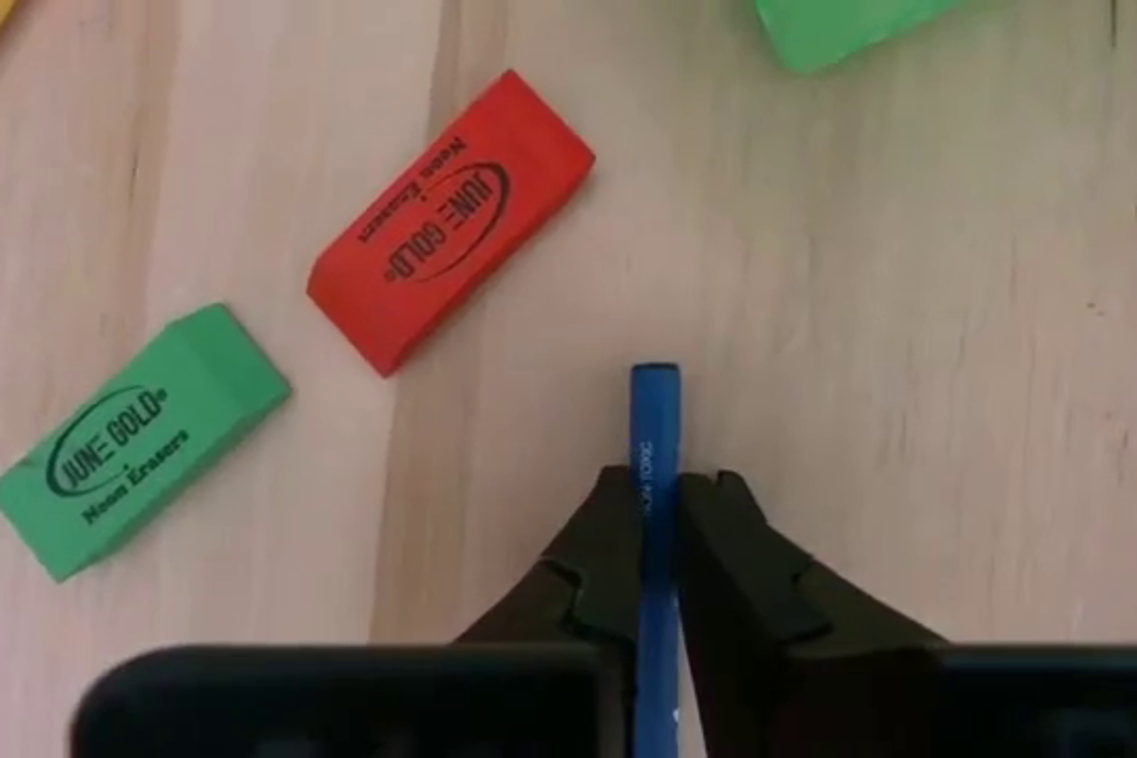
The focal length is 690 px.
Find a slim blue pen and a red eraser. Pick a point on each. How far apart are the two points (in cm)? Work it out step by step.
Slim blue pen: pixel (655, 451), depth ≈ 9.2 cm
Red eraser: pixel (451, 217), depth ≈ 9.3 cm
Offset in the image plane ≈ 4.2 cm
Depth offset = 9.3 - 9.2 = 0.1 cm
Distance = √(offset in the image plane² + depth offset²) = √(4.2² + 0.1²) = 4.2 cm
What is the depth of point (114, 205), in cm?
9.5
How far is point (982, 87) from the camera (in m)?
0.089
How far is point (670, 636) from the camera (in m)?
0.096
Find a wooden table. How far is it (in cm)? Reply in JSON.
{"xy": [982, 424], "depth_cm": 9.0}
